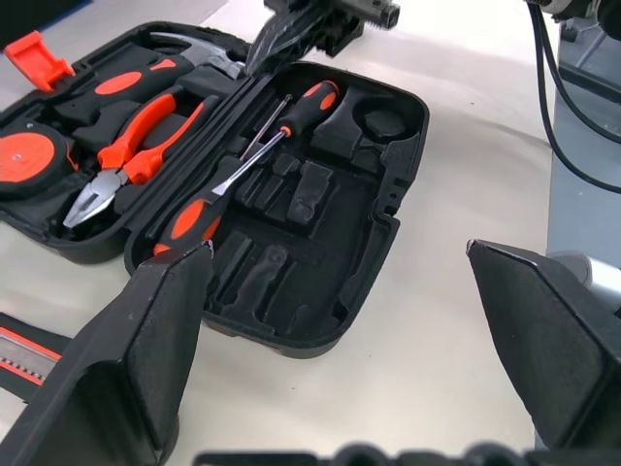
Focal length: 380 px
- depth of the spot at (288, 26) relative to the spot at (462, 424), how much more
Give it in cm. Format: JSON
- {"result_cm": 4.6}
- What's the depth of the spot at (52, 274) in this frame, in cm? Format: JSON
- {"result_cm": 24.1}
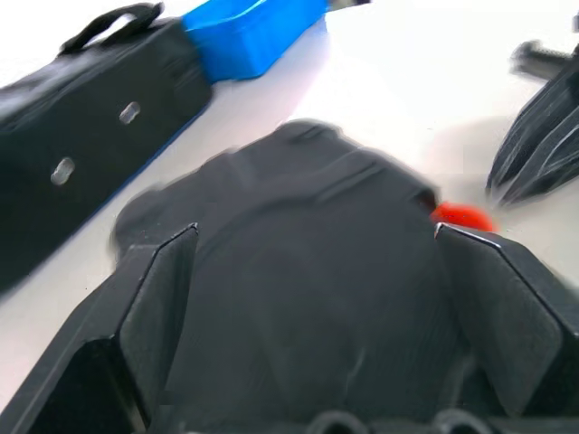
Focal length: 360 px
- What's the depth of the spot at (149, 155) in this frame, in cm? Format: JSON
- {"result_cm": 40.3}
